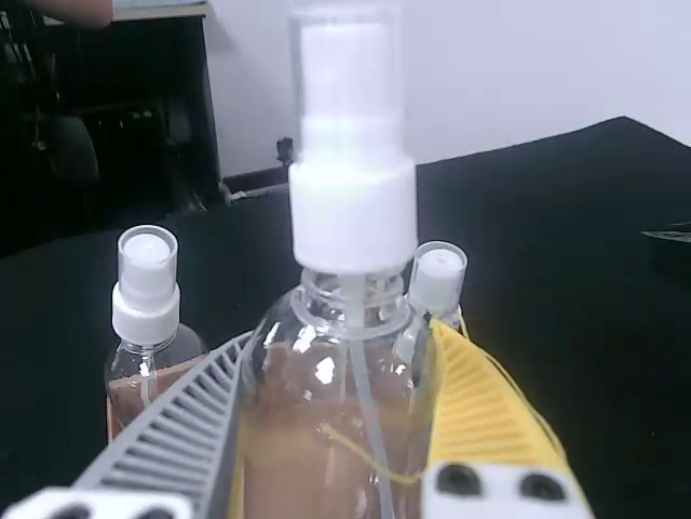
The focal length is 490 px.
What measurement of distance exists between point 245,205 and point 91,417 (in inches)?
9.84

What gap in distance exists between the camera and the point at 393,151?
0.086 metres

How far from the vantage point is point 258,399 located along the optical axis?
0.102 m

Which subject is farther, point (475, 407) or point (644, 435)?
point (644, 435)

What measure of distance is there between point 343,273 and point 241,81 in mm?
1893

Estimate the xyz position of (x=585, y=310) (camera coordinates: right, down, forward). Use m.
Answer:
(0.193, 0.044, 0.376)

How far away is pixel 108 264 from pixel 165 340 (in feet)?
0.845

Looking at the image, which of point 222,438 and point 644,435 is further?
point 644,435

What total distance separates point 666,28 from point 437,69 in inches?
18.96

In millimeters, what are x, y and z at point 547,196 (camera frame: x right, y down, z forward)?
(227, -59, 519)

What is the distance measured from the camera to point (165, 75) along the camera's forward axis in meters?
1.720

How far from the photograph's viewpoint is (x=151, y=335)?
16.4 centimetres

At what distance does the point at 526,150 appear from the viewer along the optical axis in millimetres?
610

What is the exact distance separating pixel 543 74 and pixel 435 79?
0.291m

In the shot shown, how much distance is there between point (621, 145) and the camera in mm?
628

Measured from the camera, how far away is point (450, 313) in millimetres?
165

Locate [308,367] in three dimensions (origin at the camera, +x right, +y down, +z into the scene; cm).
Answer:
(-0.5, 2.3, 9.8)

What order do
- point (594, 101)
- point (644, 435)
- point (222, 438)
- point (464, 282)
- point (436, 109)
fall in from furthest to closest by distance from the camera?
1. point (436, 109)
2. point (594, 101)
3. point (464, 282)
4. point (644, 435)
5. point (222, 438)

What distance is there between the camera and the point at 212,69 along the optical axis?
1.813m

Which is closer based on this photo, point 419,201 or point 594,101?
point 419,201

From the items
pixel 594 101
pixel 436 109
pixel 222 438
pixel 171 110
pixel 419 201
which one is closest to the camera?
pixel 222 438

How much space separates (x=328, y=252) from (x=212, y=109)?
1895 millimetres

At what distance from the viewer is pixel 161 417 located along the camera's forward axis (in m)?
0.090
